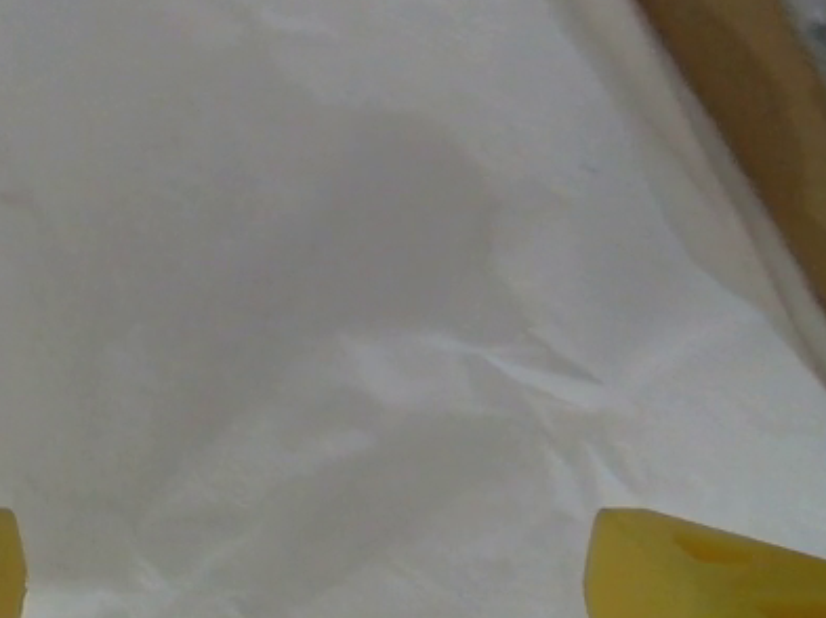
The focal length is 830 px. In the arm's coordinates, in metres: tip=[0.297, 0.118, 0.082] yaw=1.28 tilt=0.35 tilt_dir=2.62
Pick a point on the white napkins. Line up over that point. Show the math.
White napkins: at (242, 160)
Going straight down, the gripper lands at: (286, 458)
Offset right in the picture: about -0.006 m
Offset up in the picture: about 0.044 m
Picture right, in the arm's axes = (cos(yaw), sin(yaw)) = (cos(1.28), sin(1.28)) = (0.287, 0.958)
Picture up, in the arm's axes = (-sin(yaw), cos(yaw)) = (-0.958, 0.287)
Move = offset right * picture right + offset up * picture up = -0.006 * (0.287, 0.958) + 0.044 * (-0.958, 0.287) = (-0.044, 0.007) m
Target = tip + move = (0.297, 0.118) + (-0.044, 0.007) = (0.253, 0.125) m
Distance to move = sqrt((-0.044)^2 + 0.007^2) = 0.045 m
Lined up before moving (within 0.02 m)? 0.045 >= 0.02, so no
